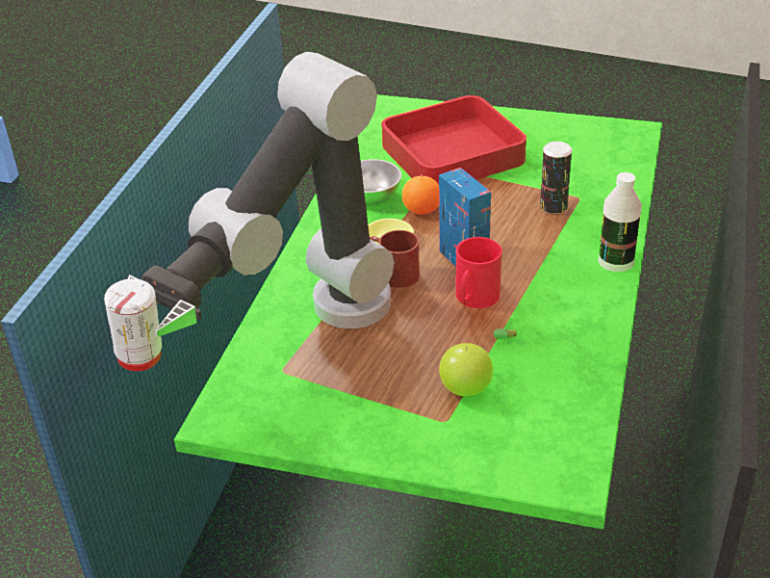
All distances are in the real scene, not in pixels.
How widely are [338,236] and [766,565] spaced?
4.034 ft

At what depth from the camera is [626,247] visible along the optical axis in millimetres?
1914

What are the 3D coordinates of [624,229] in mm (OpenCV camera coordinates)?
(414, -102, 1891)

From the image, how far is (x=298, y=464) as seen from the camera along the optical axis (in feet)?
5.315

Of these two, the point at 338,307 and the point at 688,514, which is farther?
the point at 688,514

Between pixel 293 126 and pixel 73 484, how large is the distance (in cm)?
71.3

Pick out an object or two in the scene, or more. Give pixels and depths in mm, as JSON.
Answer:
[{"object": "box", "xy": [461, 211], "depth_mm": 1882}, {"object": "jar", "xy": [134, 324], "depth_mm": 1508}]

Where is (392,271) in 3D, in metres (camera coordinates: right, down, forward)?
(0.012, -0.030, 1.841)

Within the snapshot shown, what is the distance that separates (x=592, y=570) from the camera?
7.570ft

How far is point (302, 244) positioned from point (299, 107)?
0.479 meters

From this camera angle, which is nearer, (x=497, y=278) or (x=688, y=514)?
(x=497, y=278)

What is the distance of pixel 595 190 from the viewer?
2.157 meters

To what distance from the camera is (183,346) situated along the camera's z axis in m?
2.188

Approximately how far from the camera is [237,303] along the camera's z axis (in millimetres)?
2449

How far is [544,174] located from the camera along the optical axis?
2052 mm

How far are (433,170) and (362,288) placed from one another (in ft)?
1.417

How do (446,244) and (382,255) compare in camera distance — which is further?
(446,244)

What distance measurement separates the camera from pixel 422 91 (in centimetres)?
400.3
